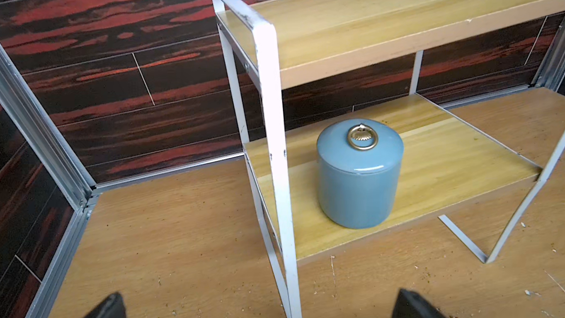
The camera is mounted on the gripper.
### wondering how long the blue canister is
Approx. 97 mm

### Find the distance between the shelf leg @ column 544, row 176 and the camera.
Approx. 287 mm

### please estimate depth for the blue canister
Approx. 232 mm

### Please give distance of the blue canister @ column 359, row 146 from the shelf leg @ column 544, row 176.
Approx. 220 mm

